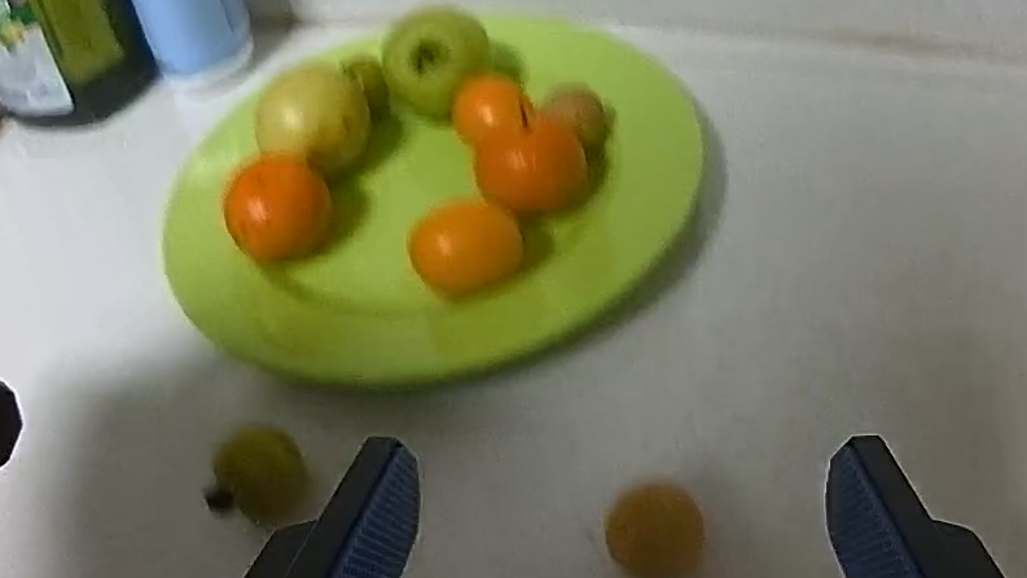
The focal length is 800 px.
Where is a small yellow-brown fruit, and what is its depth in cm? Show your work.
Position in the image: (650, 526)
Endpoints: (605, 533), (703, 533)
Size in pixels = 703 - 605 = 98 px
Real size ≈ 2.5 cm
Depth = focal length · real size / size in pixels = 800 · 2.5 / 98 = 20.4 cm
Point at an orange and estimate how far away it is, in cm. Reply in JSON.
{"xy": [276, 204], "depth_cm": 26.7}
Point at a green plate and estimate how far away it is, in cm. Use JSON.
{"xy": [341, 315], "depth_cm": 26.0}
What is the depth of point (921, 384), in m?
0.241
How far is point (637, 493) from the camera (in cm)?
19.7
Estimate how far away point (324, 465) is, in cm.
22.8
